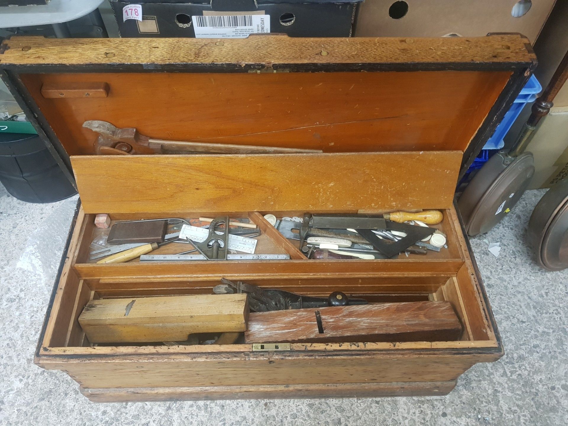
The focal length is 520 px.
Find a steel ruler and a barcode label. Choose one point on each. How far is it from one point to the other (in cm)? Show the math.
Steel ruler: at (203, 257), depth: about 112.4 cm
Barcode label: at (230, 25), depth: about 94.2 cm
Gap in the image plane: about 44.1 cm
Depth gap = 112.4 - 94.2 = 18.2 cm
Distance = sqrt(gap in the image plane^2 + depth gap^2) = sqrt(44.1^2 + 18.2^2) = 47.7 cm
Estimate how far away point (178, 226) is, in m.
1.17
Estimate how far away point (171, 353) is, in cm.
95.7
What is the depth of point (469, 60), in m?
0.88
